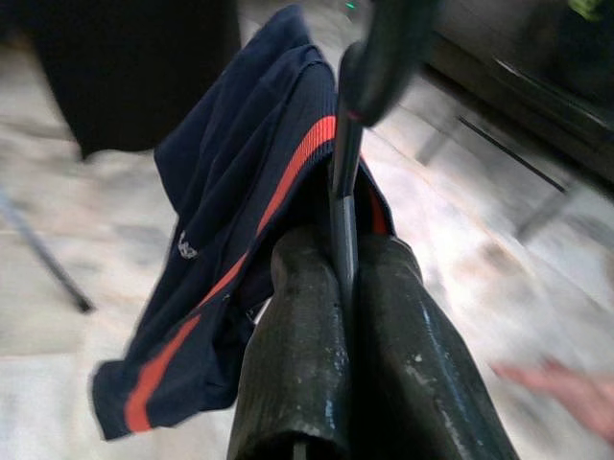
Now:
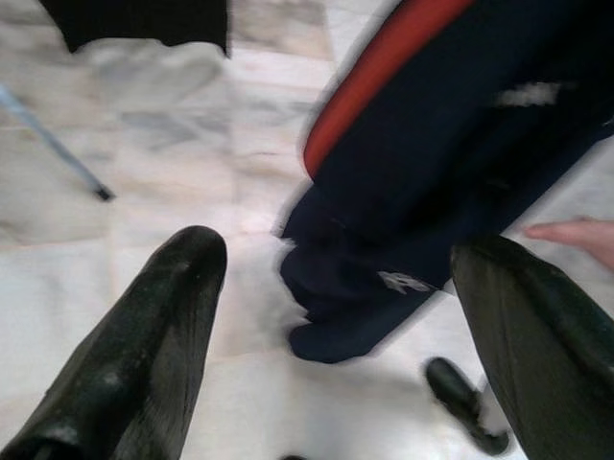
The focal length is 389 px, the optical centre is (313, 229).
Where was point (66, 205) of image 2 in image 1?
[43, 314]
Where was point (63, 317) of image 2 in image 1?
[9, 444]
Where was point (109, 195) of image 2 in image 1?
[90, 307]
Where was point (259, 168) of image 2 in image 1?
hidden
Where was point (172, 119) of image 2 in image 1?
[164, 235]
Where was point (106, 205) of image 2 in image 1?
[84, 317]
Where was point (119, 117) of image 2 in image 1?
[113, 229]
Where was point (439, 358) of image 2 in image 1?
out of view
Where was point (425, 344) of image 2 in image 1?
out of view
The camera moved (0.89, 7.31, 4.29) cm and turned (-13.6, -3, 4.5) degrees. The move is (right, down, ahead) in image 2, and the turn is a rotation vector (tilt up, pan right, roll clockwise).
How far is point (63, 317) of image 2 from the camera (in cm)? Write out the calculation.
Match in image 1: (9, 444)
Lens distortion: small
With the camera's turn undone = (9, 444) rotated by (13.6, 3, -4.5) degrees = (79, 349)
Parallax in y = 349 - 317 = 32 px
Pixels from centre = 349 - 229 = 120 px
Depth = (focal length · move down - pixels from centre · move ahead) / parallax = (389 · 7.31 - 120 · 4.29) / 32 = (2843.59 - 514.8) / 32 = 2328.79 / 32 = 72.8 cm
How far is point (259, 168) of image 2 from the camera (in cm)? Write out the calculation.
Match in image 1: hidden, so can't triangulate
Estimated depth ≈ 88.6 cm
